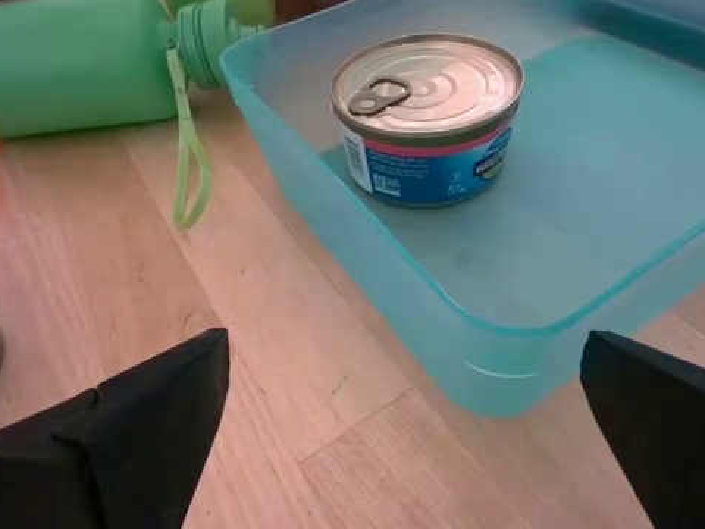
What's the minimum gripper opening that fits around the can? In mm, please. 73
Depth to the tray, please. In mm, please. 191
